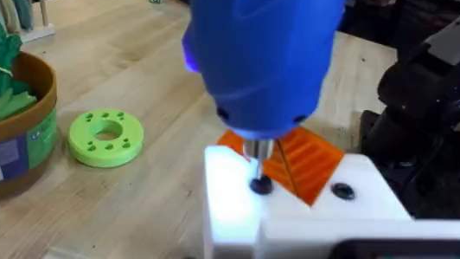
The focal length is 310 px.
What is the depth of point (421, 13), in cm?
176.0
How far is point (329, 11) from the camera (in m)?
0.110
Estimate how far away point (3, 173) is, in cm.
28.1
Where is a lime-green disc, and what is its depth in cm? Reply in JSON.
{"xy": [105, 152], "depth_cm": 35.2}
